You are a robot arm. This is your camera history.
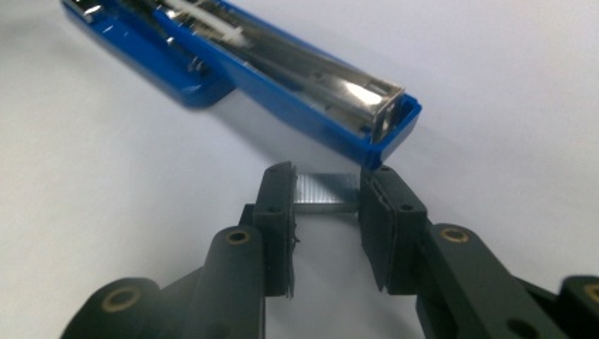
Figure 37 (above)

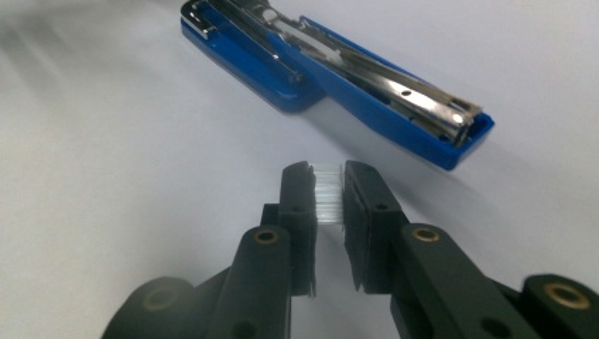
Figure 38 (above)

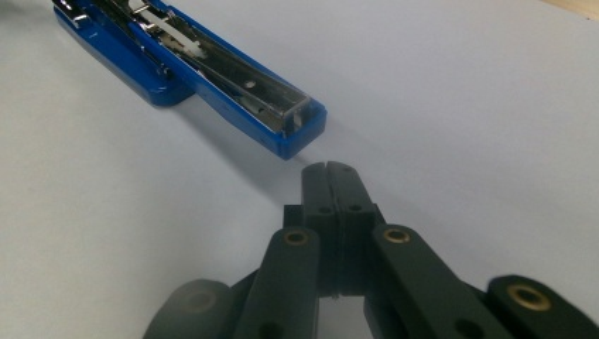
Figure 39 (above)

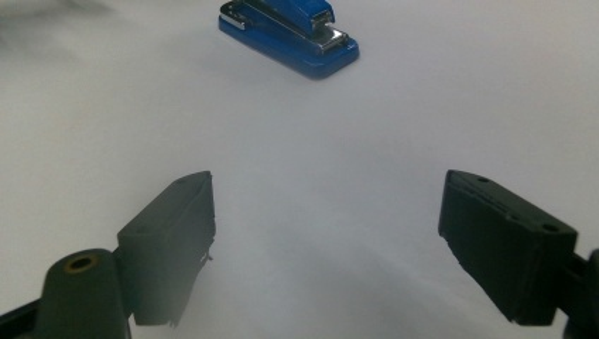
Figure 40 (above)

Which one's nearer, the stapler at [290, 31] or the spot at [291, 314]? The spot at [291, 314].
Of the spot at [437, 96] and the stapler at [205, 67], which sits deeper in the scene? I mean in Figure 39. The spot at [437, 96].
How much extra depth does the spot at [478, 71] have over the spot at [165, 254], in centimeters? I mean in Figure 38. 4.6 centimeters.
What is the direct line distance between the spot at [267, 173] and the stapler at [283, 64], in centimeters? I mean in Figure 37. 3.8 centimeters.
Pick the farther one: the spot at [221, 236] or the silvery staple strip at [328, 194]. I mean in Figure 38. The spot at [221, 236].
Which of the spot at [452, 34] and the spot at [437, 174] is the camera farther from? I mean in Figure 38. The spot at [452, 34].
